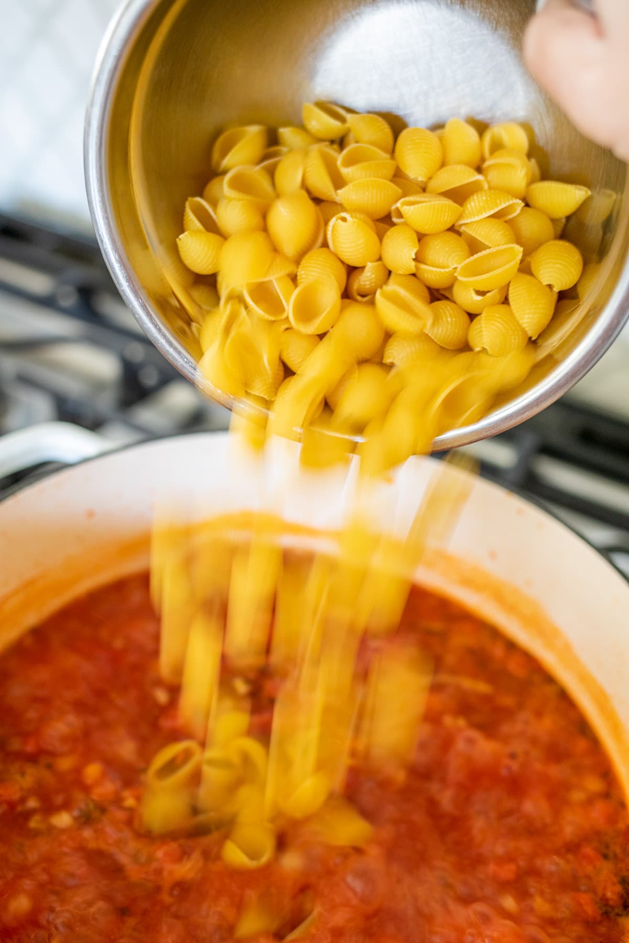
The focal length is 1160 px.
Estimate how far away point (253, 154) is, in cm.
46.4
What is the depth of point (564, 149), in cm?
45.1
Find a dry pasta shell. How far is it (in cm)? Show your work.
Location: (294, 225)
Opposite edges: (291, 193), (298, 259)
Apparent size = √((298 - 291)² + (259 - 193)²) = 66 px
Physical size ≈ 2.5 cm
Depth = focal length × physical size / apparent size = 1160 × 2.5 / 66 = 43.9 cm
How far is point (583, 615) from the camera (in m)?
0.54
